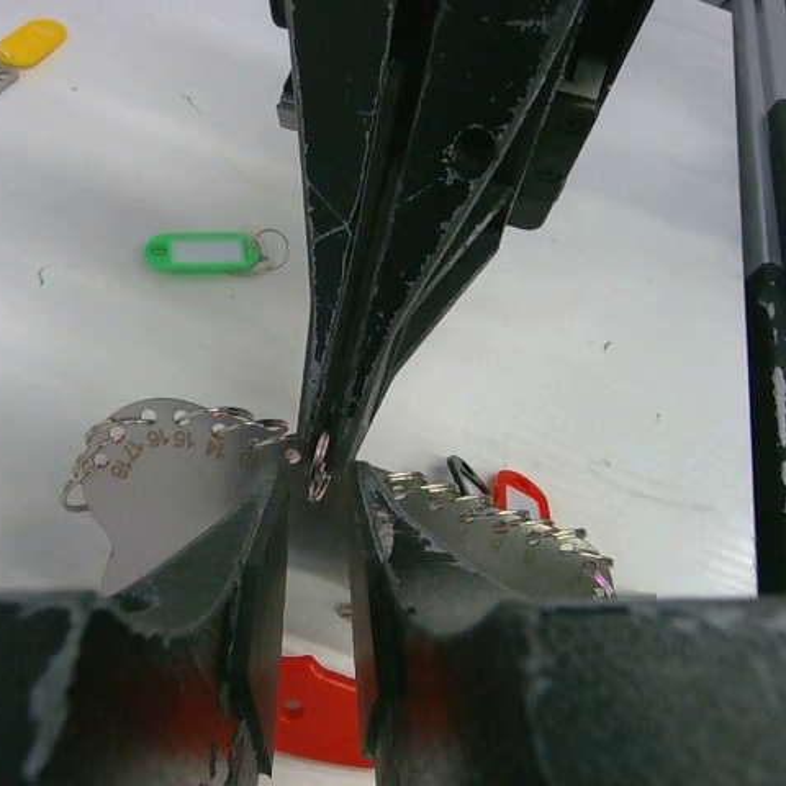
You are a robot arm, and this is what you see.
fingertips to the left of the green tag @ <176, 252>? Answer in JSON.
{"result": false}
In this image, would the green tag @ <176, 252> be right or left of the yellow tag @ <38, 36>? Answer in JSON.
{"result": "right"}
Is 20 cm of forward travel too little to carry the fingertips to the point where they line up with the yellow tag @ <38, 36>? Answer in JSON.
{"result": true}
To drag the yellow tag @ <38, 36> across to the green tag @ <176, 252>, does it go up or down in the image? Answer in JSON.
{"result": "down"}
